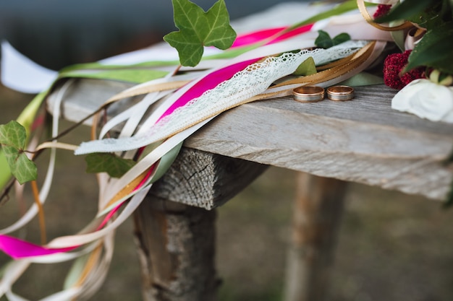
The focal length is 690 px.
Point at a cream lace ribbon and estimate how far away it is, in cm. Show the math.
Position in the image: (223, 97)
Edge pixels: (77, 154), (364, 41)
Size in the image = sqrt((364 - 77)^2 + (154 - 41)^2) = 308 px
Physical size ≈ 21.3 cm
Distance from the camera = focal length * physical size / size in the image = 690 * 21.3 / 308 = 47.7 cm
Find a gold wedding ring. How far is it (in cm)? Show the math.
Position in the image: (308, 94)
Edge pixels: (292, 94), (323, 94)
Size in the image = 323 - 292 = 31 px
Physical size ≈ 2.1 cm
Distance from the camera = focal length * physical size / size in the image = 690 * 2.1 / 31 = 46.7 cm
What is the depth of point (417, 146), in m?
0.401
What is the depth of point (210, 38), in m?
0.479
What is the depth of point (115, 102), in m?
0.547
